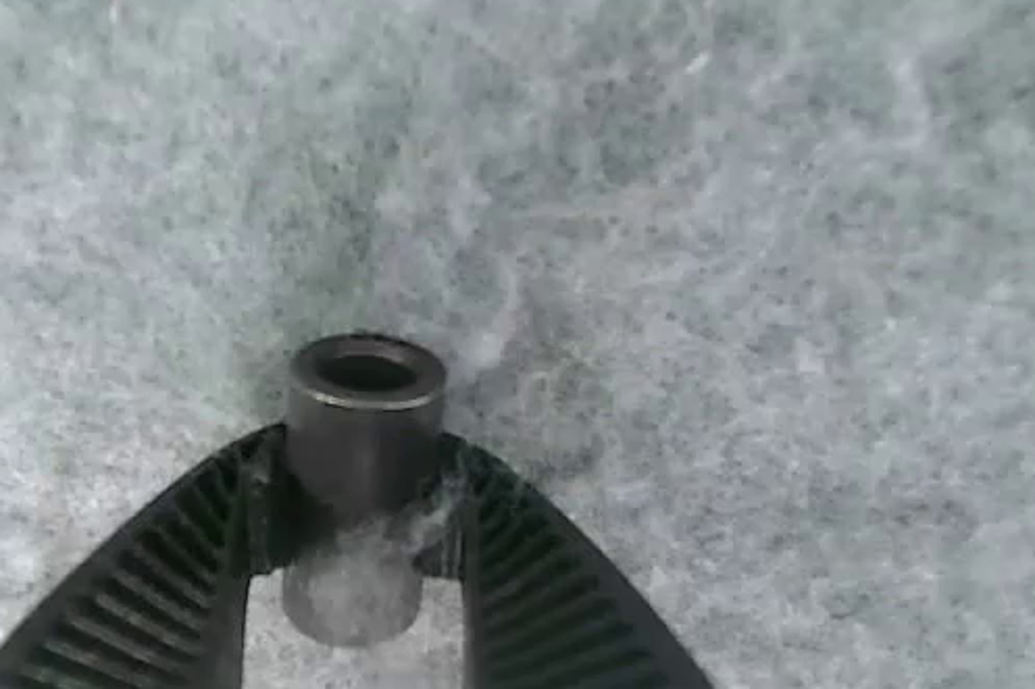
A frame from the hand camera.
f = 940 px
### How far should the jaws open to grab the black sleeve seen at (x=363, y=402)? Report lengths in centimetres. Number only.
1.8

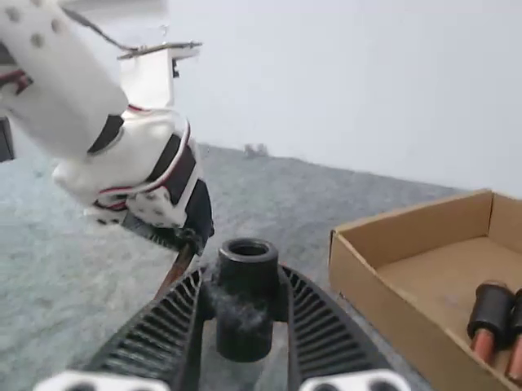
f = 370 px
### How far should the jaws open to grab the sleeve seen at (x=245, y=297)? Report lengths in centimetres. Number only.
2.1

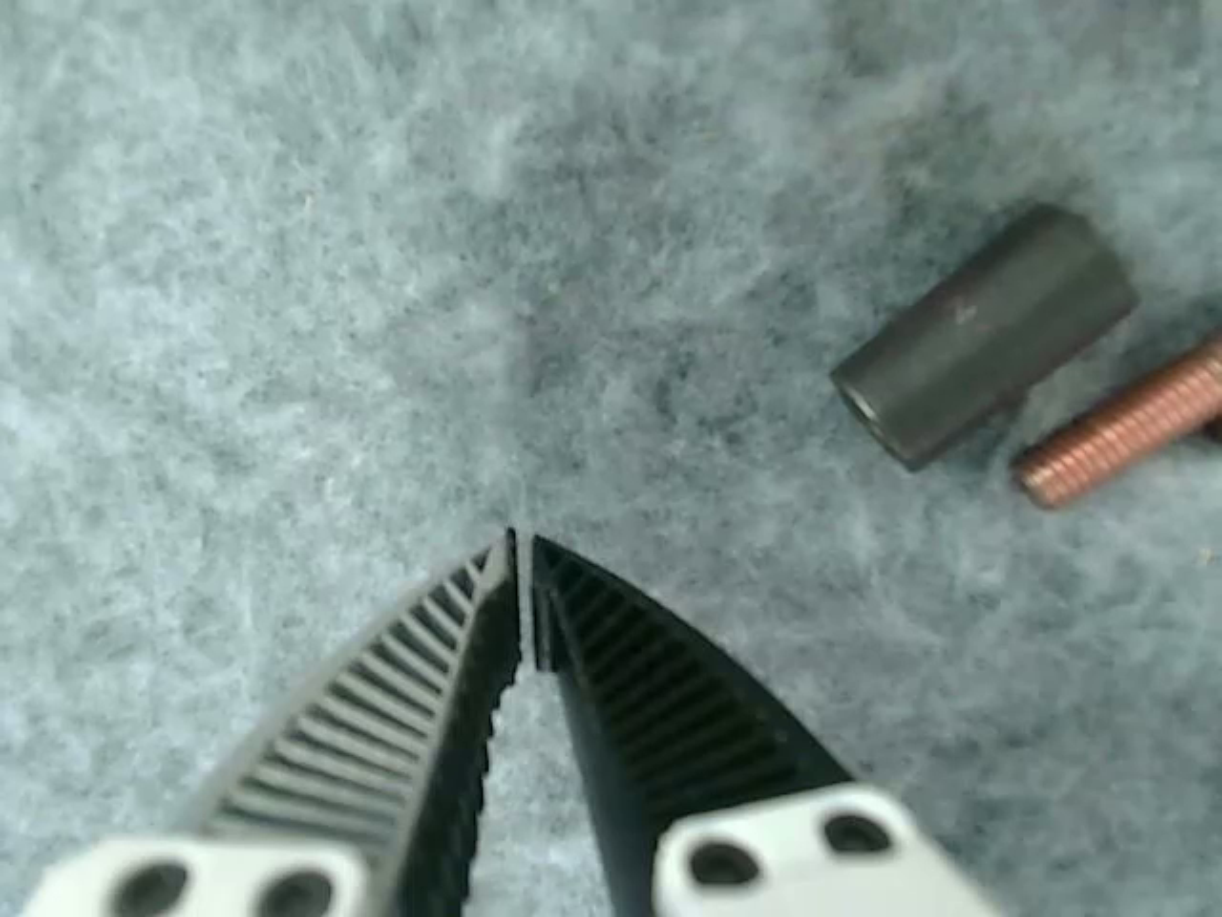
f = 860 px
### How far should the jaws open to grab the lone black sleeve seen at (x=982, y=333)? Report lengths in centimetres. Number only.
1.7

